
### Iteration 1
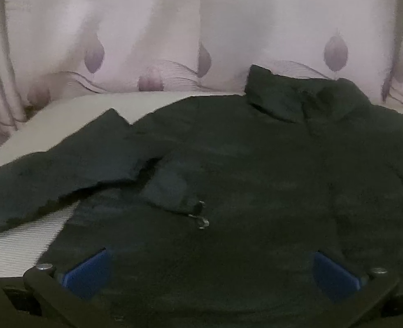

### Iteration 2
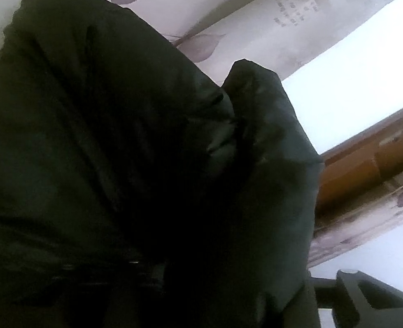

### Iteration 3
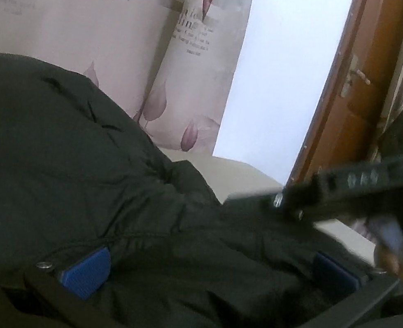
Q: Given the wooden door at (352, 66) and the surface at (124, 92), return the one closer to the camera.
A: the surface at (124, 92)
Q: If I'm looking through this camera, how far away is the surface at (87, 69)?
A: ~630 mm
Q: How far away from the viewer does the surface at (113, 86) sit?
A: ~681 mm
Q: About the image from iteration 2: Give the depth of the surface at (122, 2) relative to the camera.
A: ~436 mm
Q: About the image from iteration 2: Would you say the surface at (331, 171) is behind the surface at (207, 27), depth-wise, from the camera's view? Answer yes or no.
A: yes
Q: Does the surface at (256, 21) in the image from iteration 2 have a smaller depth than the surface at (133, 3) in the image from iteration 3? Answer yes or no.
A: yes
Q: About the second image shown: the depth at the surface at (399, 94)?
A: ~834 mm
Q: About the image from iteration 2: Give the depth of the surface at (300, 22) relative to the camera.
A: ~502 mm
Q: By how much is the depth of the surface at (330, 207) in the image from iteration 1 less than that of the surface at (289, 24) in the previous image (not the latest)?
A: 165 mm
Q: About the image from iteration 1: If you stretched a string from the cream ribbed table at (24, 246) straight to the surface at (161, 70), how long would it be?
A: ~483 mm
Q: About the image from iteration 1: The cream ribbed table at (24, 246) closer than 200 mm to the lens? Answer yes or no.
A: no
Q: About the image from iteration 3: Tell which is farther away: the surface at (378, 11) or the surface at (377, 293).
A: the surface at (378, 11)
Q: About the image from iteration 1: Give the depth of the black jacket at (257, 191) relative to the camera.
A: ~360 mm
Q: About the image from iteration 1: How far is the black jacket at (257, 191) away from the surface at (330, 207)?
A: ~89 mm
